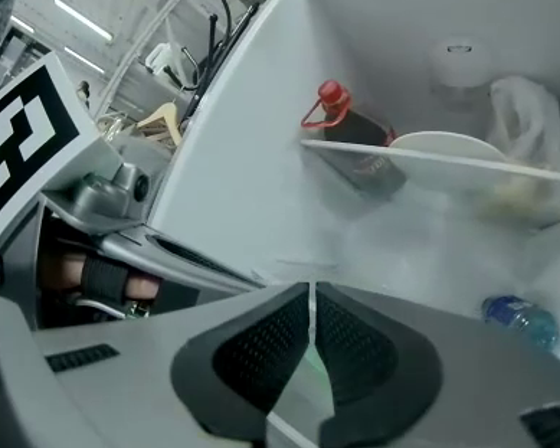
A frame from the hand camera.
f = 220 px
In this image, the depth of the spot at (458,307) is roughly 0.345m.
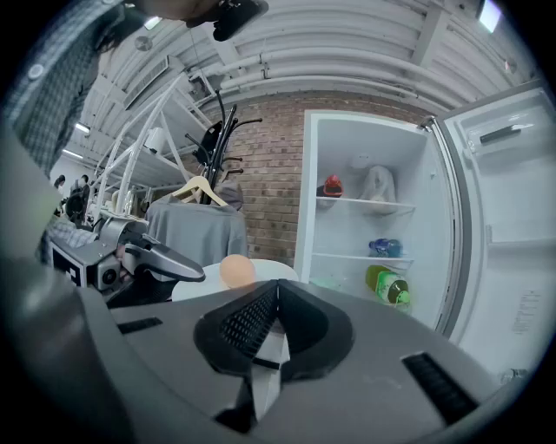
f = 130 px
In this image, the depth of the spot at (188,163) is roughly 1.236m.
